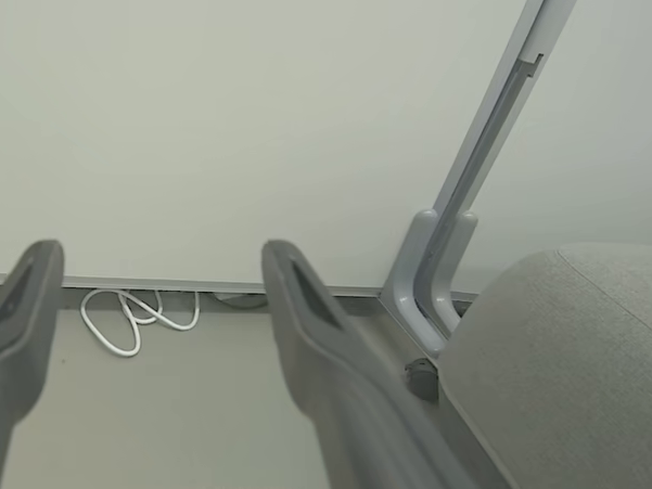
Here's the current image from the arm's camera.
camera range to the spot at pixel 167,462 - 63.2 cm.
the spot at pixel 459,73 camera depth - 80.6 cm.
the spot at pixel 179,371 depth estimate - 76.3 cm.
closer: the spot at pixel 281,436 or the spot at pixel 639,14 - The spot at pixel 281,436.
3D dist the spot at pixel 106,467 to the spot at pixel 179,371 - 19.3 cm.
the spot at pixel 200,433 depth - 68.6 cm.
